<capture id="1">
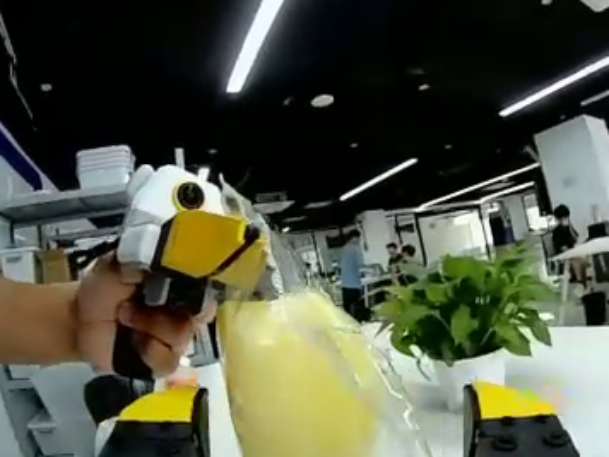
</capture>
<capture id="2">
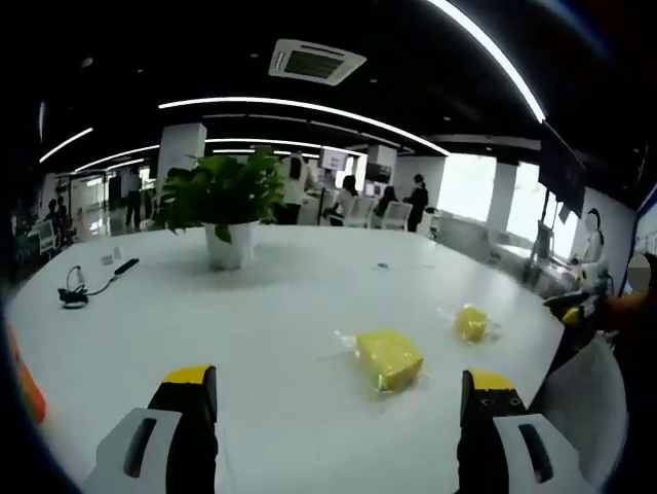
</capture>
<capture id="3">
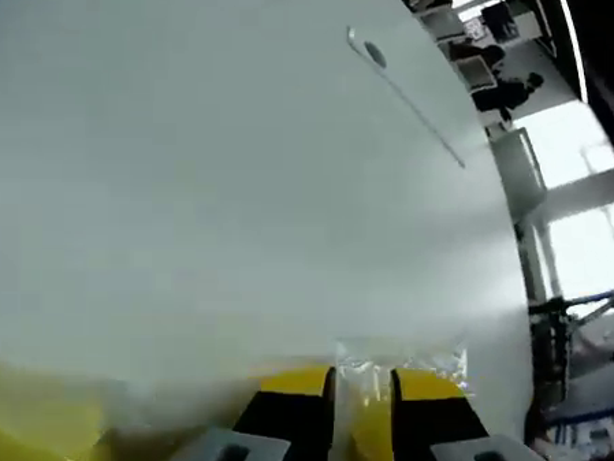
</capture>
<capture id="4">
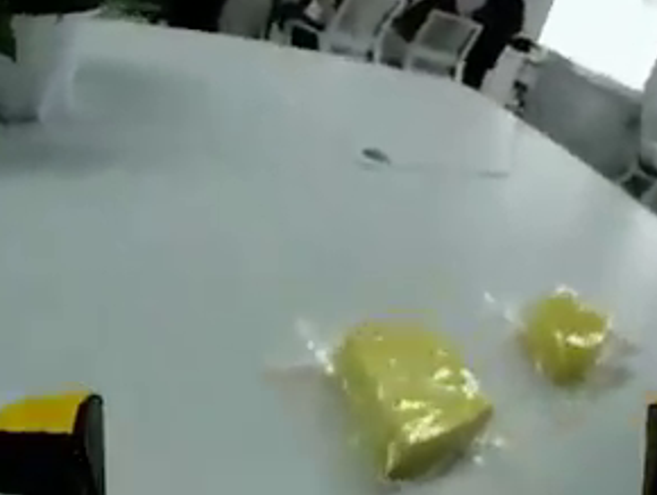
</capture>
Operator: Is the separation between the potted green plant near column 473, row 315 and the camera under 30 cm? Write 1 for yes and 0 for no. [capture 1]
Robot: 0
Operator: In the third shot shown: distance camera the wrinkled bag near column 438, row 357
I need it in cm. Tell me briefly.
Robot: That's 20 cm.
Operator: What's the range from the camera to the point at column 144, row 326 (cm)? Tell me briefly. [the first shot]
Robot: Roughly 22 cm.
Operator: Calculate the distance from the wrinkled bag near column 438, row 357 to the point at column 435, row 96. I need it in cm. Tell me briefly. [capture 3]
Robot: I get 43 cm.
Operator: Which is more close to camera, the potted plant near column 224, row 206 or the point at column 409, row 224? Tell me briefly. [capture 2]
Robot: The closer one is the potted plant near column 224, row 206.
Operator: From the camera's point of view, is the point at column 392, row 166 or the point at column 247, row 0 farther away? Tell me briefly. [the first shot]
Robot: The point at column 392, row 166, it's more distant.
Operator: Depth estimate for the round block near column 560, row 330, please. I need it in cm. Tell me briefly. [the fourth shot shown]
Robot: Estimated at 37 cm.
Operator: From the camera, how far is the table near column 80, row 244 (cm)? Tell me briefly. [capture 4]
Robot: Maybe 34 cm.
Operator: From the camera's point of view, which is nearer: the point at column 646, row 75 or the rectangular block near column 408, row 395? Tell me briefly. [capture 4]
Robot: It looks like the rectangular block near column 408, row 395 is nearer.
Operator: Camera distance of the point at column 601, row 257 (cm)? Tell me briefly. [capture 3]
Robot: The depth is 260 cm.
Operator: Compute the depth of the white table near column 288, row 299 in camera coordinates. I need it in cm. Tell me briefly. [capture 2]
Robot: Around 45 cm.
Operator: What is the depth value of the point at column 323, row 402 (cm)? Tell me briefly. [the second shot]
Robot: Roughly 23 cm from the viewpoint.
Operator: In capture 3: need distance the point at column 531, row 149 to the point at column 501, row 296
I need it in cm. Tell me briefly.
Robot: That's roughly 111 cm.
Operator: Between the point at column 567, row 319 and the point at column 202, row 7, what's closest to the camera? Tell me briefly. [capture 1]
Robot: Should be the point at column 202, row 7.
